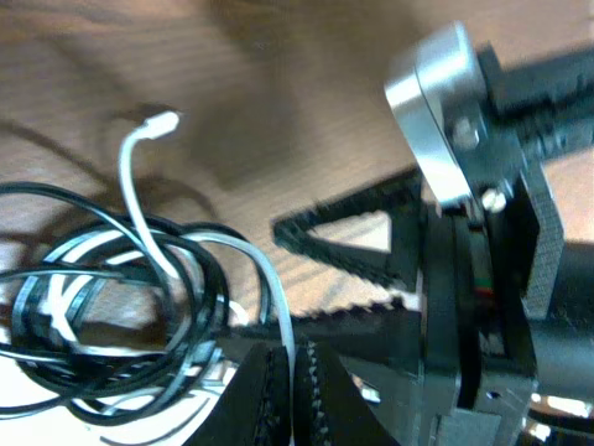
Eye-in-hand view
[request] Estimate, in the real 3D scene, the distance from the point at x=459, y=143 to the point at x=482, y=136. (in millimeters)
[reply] 5 mm.
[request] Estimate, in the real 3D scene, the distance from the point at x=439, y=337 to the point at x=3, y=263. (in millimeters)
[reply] 173 mm.
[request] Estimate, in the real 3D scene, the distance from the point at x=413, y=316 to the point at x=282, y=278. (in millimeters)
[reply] 156 mm.
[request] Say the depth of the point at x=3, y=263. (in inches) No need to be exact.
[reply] 7 in.
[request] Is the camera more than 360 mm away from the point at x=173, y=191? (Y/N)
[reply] N.
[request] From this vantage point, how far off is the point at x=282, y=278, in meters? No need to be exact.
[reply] 0.27 m.
